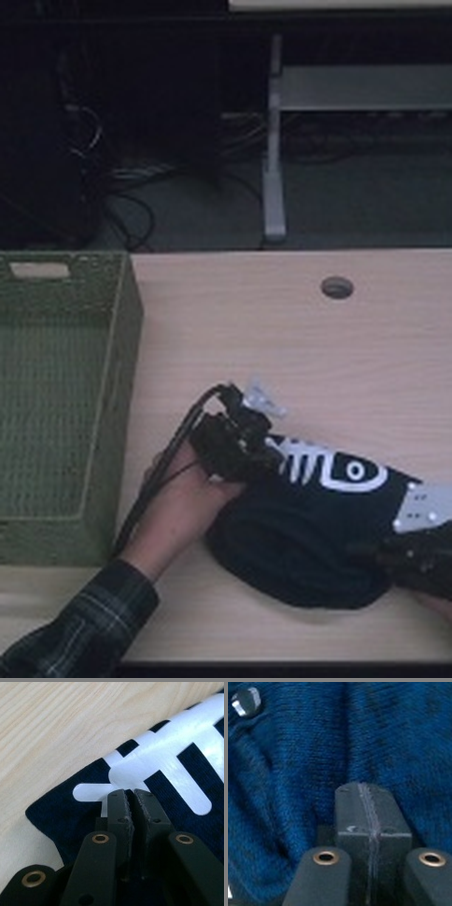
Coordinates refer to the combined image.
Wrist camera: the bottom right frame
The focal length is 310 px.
How big is the depth gap between the spot at x=240, y=869 and the spot at x=311, y=864?
A. 0.006 m
B. 0.027 m
C. 0.003 m
D. 0.013 m
B
Tell me the distance from the viewpoint to the spot at x=273, y=848.
A. 0.096 m
B. 0.161 m
A
Camera distance of the spot at x=321, y=815?
A. 0.023 m
B. 0.048 m
C. 0.102 m
D. 0.011 m
C
From this vantage point, how far off is the spot at x=267, y=829?
A. 0.787 m
B. 0.197 m
C. 0.098 m
D. 0.393 m
C
